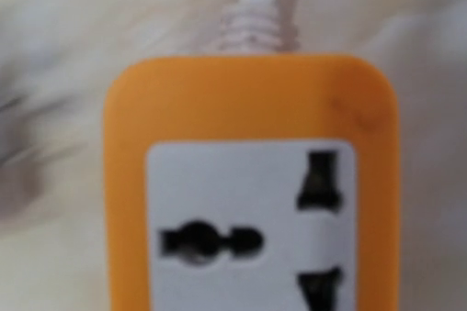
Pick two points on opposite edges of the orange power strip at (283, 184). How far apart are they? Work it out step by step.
Actual span ≈ 5.2 cm
Opposite edges: (105, 184), (399, 184)
Apparent span = 399 - 105 = 294 px
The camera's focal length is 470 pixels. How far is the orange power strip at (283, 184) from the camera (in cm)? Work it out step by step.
Distance = focal length · actual span / apparent span = 470 · 5.2 / 294 = 8.3 cm
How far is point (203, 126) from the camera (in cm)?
7.8
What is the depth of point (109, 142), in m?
0.08
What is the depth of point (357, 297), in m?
0.08
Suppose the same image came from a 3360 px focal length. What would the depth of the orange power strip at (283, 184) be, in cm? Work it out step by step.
Distance = focal length · actual span / apparent span = 3360 · 5.2 / 294 = 59.4 cm
